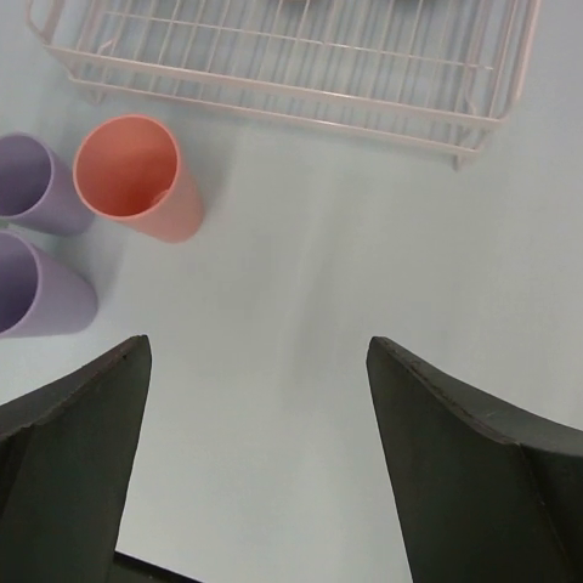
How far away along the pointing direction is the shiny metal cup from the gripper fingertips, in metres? I don't see a shiny metal cup.
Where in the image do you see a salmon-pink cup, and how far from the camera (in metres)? (132, 173), 0.430 metres
